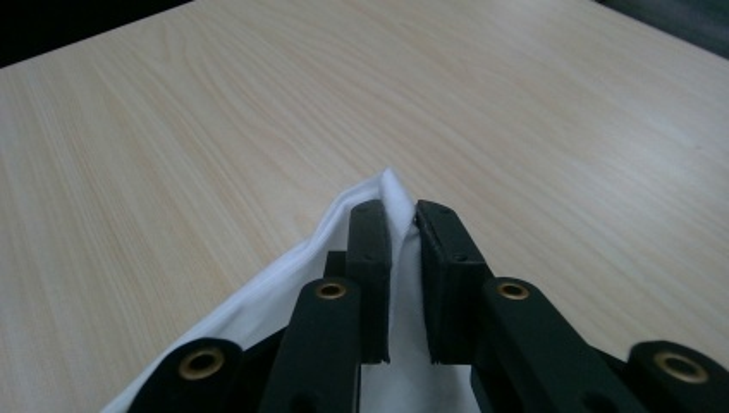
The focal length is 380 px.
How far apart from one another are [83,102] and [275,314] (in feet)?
0.79

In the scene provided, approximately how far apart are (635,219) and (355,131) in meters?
0.19

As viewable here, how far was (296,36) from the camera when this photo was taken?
0.33 metres

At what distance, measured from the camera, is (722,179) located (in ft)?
0.79

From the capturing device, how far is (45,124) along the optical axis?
0.28 m

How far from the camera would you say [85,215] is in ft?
0.76

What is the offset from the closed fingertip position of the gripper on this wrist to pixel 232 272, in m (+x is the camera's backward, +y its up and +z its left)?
(-0.095, -0.030, 0.082)

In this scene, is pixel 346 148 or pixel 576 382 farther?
pixel 346 148

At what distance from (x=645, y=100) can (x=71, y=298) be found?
1.324 ft

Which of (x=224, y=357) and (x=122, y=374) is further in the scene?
(x=122, y=374)

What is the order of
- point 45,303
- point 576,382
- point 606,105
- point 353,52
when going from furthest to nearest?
1. point 353,52
2. point 606,105
3. point 45,303
4. point 576,382

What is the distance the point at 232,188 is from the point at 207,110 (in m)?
0.08

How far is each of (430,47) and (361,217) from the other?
0.27m

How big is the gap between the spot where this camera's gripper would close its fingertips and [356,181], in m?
0.13

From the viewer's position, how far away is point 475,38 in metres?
0.33

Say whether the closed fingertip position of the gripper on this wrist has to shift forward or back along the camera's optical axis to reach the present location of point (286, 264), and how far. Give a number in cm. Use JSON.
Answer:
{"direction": "forward", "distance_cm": 9.3}

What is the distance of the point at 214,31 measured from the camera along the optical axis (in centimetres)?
34.0

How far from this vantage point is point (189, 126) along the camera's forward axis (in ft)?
0.89

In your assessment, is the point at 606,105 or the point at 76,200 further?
the point at 606,105

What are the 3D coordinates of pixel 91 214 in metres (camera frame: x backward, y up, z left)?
(-0.231, -0.005, 0.169)

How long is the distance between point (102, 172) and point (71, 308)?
3.74 inches

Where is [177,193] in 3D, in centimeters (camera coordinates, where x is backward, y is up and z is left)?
(-23.9, 0.8, 11.9)

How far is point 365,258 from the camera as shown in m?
0.08

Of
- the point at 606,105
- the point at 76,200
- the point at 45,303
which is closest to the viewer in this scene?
the point at 45,303

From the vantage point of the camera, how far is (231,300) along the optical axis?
197 mm

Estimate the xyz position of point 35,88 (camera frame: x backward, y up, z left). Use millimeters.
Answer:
(-298, 95, 264)

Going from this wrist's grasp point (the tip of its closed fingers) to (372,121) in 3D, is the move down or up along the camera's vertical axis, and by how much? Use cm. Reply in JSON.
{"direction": "up", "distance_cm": 6.8}
